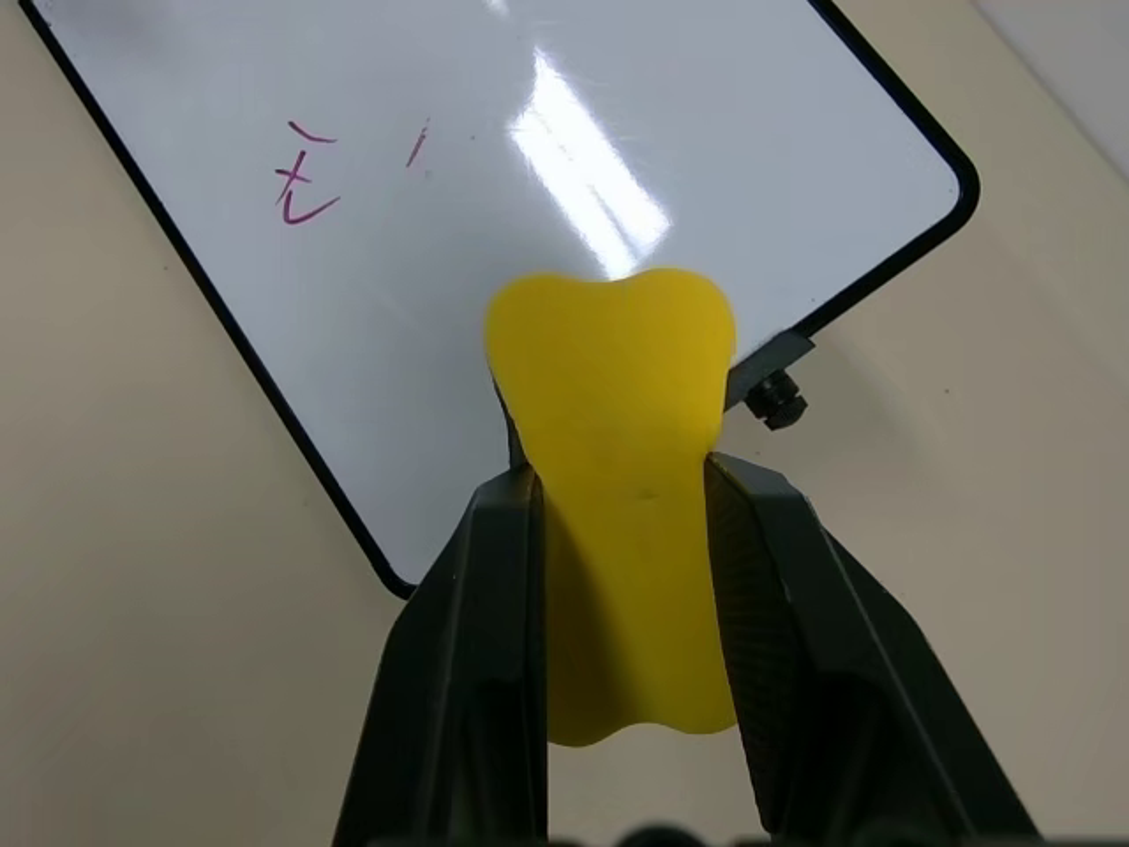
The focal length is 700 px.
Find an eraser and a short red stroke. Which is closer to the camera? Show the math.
Eraser: at (618, 479), depth ≈ 9.7 cm
Short red stroke: at (418, 145), depth ≈ 21.3 cm
Comparison: 9.7 < 21.3
Closer to the camera: eraser
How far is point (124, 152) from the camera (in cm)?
23.1
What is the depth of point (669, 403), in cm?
9.9
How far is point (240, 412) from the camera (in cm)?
22.4
